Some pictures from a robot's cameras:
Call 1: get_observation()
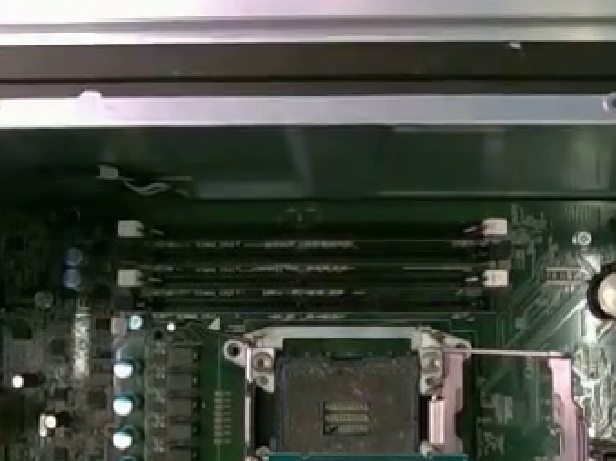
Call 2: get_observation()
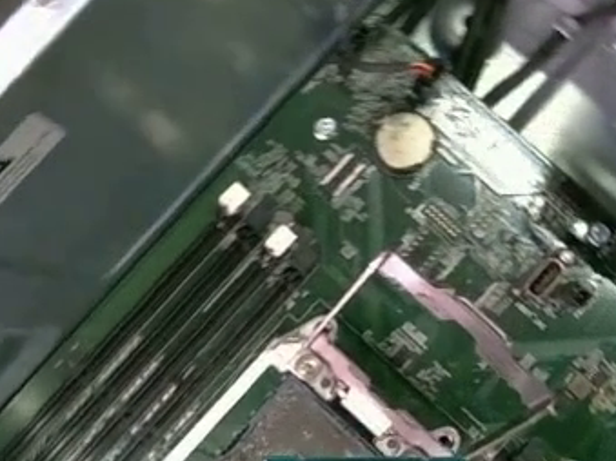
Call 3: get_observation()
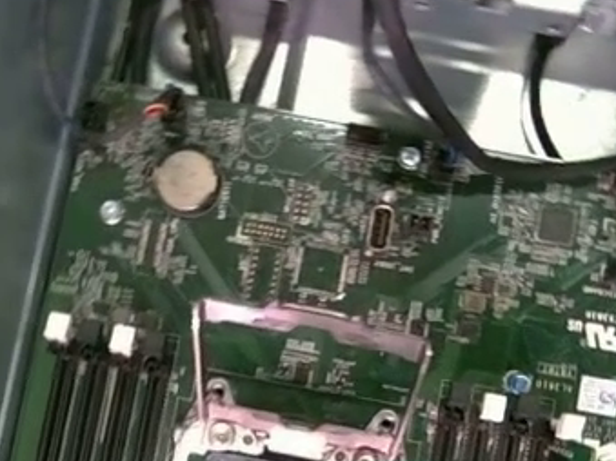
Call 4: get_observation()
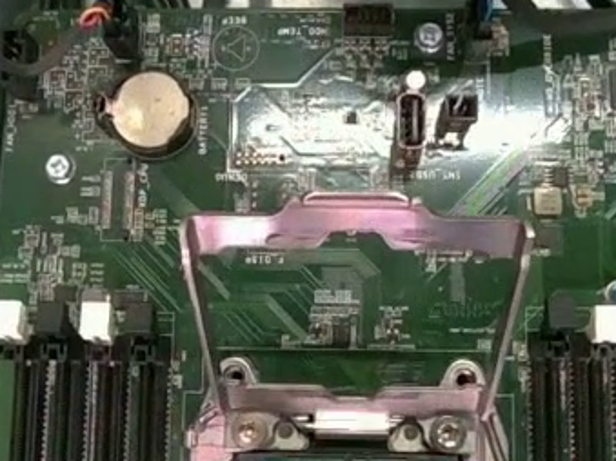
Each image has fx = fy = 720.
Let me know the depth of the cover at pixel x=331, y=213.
Looks like 12.3 cm.
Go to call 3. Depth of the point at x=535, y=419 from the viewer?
Close to 21.9 cm.
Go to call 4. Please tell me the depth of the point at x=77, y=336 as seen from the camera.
Estimated at 17.0 cm.
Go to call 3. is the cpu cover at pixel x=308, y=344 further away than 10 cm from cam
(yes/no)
yes
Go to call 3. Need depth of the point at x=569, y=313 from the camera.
Looks like 23.4 cm.
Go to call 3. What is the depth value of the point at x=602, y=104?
It's 25.7 cm away.
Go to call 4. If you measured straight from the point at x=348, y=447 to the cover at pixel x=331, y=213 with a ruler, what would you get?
About 6.7 cm apart.
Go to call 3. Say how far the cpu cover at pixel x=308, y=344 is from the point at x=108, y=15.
Roughly 13.4 cm in a straight line.
